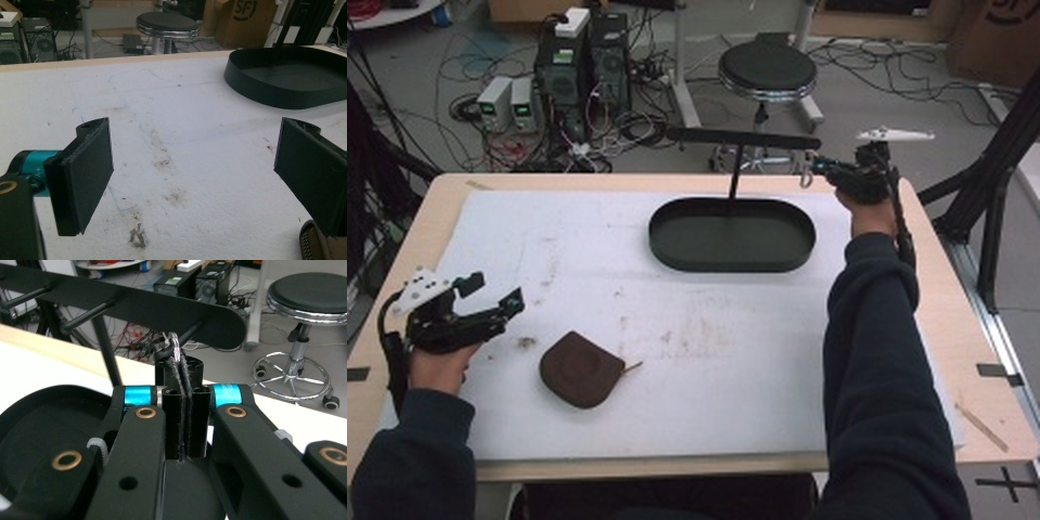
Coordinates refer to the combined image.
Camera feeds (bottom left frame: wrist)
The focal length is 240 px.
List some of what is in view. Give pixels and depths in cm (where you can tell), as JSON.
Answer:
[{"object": "thin dark cord", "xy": [179, 387]}, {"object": "rack bar", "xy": [145, 306], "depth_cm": 15.1}, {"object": "small metal ring", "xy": [174, 346]}]

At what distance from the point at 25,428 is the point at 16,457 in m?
0.045

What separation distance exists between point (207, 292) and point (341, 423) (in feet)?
4.448

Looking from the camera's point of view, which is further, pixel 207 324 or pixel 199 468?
pixel 199 468

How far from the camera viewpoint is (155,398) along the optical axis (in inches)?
3.62

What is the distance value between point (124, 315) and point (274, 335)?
1604mm

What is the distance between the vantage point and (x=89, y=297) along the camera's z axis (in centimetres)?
16.6

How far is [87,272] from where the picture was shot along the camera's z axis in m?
2.787

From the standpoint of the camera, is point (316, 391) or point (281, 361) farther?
point (281, 361)

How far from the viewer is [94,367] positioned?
40.8cm

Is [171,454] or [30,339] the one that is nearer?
[171,454]

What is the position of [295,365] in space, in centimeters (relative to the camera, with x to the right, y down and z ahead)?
(54.4, -10.9, 109.0)

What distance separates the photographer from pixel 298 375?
1.165 meters

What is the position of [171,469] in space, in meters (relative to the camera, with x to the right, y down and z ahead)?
(-0.002, 0.088, 0.261)

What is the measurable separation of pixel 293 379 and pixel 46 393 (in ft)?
3.735

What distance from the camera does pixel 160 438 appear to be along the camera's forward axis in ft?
0.211

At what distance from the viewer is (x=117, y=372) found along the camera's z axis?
0.755 feet

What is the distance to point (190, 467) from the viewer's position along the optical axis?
0.860 ft
